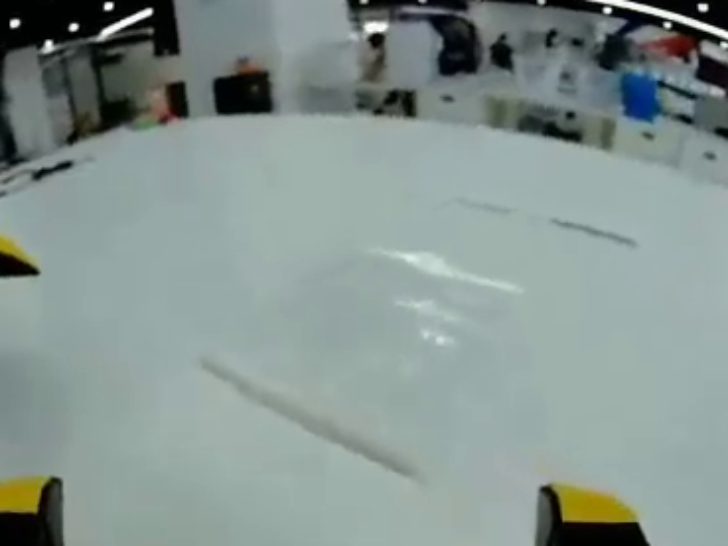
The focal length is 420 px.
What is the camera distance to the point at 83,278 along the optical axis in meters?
0.369

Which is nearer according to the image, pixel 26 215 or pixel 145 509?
pixel 145 509

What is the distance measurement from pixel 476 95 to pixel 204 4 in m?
1.936

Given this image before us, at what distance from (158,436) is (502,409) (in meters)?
0.203

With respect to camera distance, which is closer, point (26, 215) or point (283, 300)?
point (283, 300)

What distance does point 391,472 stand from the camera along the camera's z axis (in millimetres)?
196

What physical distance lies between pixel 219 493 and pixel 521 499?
0.499 feet

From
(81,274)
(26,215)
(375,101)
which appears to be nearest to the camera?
(81,274)

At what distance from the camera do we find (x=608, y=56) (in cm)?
417.2

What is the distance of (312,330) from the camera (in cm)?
30.2

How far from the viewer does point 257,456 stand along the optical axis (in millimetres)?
201

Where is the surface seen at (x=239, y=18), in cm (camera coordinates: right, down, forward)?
(-74.1, -167.9, 227.2)

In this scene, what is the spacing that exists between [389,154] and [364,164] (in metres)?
0.092

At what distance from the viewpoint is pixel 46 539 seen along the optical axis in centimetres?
5.4

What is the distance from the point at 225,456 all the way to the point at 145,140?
1231 millimetres

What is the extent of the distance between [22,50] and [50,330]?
561.1 centimetres

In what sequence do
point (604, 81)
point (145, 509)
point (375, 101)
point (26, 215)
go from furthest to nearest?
point (375, 101) → point (604, 81) → point (26, 215) → point (145, 509)

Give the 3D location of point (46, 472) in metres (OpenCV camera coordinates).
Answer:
(-0.178, 0.117, 0.168)

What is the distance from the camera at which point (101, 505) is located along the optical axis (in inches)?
6.27

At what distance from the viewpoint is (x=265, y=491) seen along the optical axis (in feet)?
0.597

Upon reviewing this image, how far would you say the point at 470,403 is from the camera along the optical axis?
0.238 meters

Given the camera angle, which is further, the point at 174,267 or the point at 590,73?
the point at 590,73

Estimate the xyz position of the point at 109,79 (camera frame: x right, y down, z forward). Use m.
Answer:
(-3.182, -2.582, 4.248)
